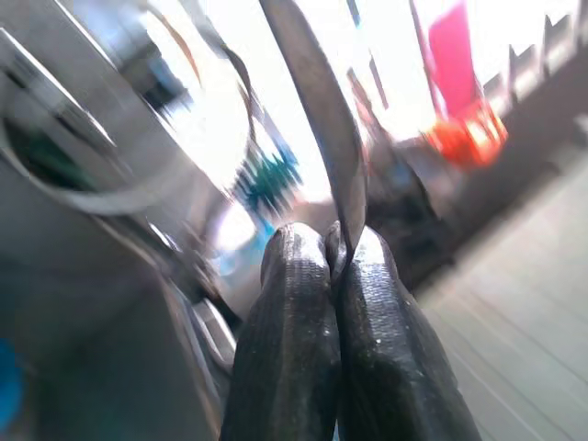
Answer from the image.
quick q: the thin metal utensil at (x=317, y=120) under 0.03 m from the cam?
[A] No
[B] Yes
A

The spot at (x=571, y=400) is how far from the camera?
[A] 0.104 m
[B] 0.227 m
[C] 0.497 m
C

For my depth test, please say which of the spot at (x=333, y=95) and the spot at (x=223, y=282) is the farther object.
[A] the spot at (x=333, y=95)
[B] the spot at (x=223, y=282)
B

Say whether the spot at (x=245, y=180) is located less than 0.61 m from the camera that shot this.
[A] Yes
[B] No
A

